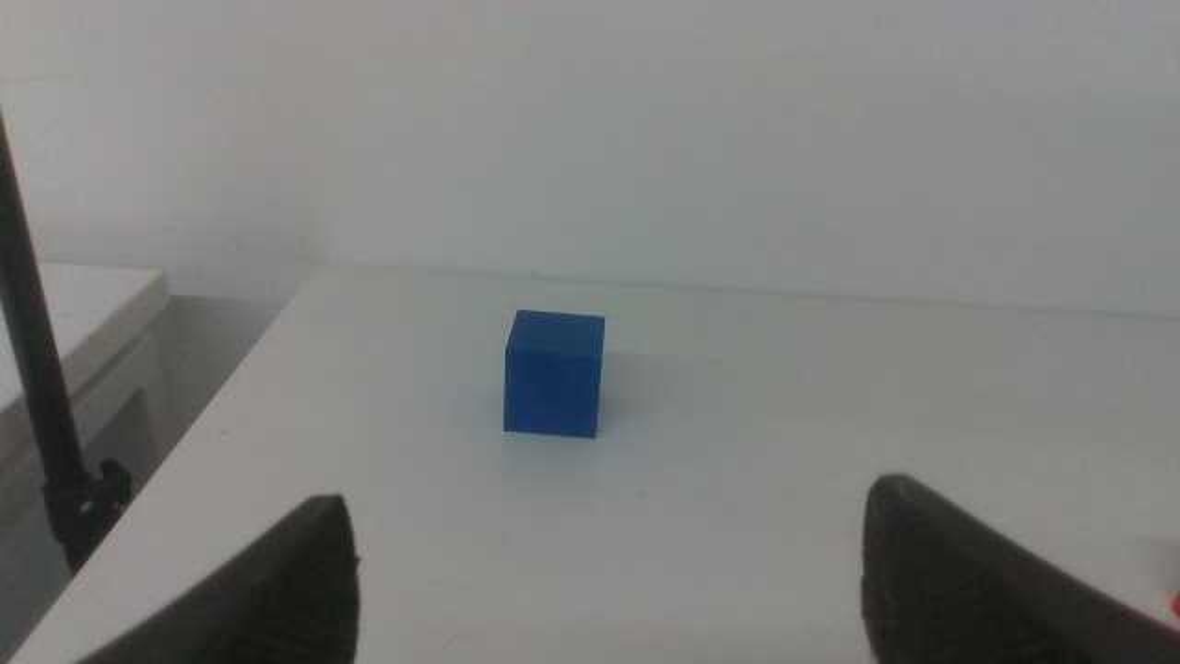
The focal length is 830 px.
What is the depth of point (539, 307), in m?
0.610
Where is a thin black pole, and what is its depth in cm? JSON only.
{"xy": [45, 399], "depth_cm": 43.5}
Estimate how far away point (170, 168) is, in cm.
61.7
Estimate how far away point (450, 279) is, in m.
0.646
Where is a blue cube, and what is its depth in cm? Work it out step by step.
Position in the image: (555, 375)
Edges: (548, 433), (557, 312)
Apparent size = √((557 − 548)² + (433 − 312)²) = 121 px
Actual size ≈ 6.8 cm
Distance from the camera = focal length × actual size / apparent size = 830 × 6.8 / 121 = 46.6 cm
